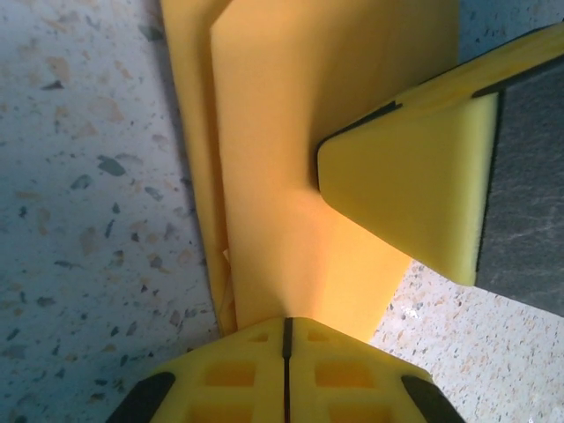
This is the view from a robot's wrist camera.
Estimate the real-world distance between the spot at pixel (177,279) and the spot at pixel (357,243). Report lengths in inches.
About 2.0 inches
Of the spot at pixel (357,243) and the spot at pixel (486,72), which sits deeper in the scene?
The spot at pixel (357,243)
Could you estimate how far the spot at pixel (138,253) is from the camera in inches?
About 2.8 inches
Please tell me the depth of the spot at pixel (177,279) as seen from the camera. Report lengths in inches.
About 3.0 inches
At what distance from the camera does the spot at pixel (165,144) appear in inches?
About 2.7 inches
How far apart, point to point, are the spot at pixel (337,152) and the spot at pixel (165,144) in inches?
About 1.5 inches
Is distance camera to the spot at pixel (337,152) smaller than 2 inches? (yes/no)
No
